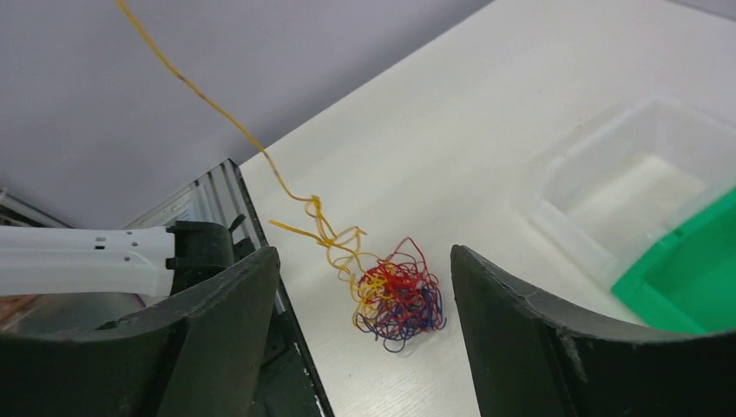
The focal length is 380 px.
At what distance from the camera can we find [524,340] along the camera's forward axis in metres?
0.080

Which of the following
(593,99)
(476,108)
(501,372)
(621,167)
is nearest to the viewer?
(501,372)

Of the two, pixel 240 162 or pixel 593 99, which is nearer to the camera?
pixel 593 99

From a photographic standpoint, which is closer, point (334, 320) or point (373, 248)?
point (334, 320)

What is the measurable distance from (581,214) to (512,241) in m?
0.082

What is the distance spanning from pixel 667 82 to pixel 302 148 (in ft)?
1.751

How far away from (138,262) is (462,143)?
1.409 feet

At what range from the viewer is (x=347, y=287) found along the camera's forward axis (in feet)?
1.574

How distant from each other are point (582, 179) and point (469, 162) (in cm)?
14.5

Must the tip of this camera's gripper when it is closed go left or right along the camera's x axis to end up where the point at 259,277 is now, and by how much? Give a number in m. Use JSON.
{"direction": "left", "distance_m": 0.033}

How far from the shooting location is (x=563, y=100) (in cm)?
52.1

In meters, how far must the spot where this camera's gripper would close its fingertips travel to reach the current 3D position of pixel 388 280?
0.250

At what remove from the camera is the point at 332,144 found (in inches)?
25.06

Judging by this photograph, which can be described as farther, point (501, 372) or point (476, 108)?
point (476, 108)

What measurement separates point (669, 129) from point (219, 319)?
1.591 feet

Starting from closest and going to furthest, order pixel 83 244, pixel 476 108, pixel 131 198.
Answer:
pixel 83 244, pixel 476 108, pixel 131 198

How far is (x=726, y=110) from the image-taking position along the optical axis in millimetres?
435

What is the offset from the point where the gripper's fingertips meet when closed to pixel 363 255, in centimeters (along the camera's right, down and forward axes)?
(-0.2, 4.4, 34.7)

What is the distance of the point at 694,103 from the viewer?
45.2cm

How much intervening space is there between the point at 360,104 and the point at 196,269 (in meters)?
0.409

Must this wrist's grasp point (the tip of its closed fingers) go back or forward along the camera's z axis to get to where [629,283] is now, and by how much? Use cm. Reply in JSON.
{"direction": "forward", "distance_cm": 18.3}

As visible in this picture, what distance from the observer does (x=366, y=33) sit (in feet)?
2.236

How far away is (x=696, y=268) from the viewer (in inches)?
14.09

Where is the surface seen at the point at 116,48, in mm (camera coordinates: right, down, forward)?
(-355, -230, 530)

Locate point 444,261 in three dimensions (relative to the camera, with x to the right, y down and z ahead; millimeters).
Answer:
(95, 62, 453)

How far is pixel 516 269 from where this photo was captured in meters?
0.418

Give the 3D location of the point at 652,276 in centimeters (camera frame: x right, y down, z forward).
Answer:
(26.5, 6.2, 34.4)
